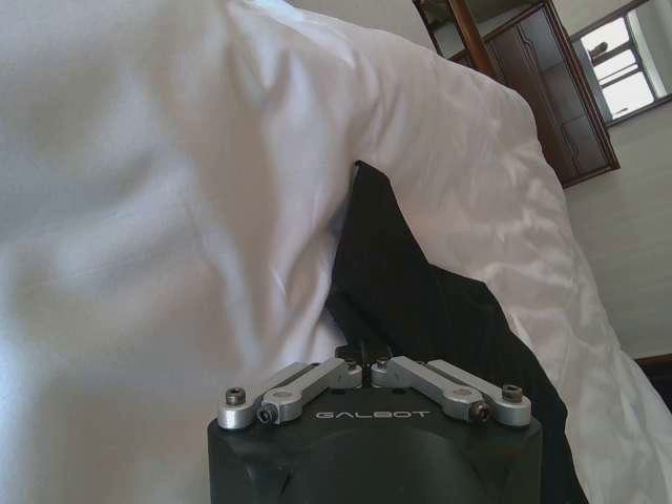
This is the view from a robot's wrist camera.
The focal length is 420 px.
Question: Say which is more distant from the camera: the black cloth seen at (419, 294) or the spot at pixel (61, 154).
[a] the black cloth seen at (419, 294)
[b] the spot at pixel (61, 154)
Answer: a

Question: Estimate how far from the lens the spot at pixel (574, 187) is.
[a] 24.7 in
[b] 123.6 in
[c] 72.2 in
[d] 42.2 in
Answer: b

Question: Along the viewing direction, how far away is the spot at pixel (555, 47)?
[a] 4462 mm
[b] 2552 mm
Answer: b

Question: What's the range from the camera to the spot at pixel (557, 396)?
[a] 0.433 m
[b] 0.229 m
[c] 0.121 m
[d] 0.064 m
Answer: a

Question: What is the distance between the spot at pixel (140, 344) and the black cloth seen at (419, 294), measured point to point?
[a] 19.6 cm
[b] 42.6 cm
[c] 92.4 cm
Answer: a

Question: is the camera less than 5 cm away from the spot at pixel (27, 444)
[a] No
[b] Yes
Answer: a

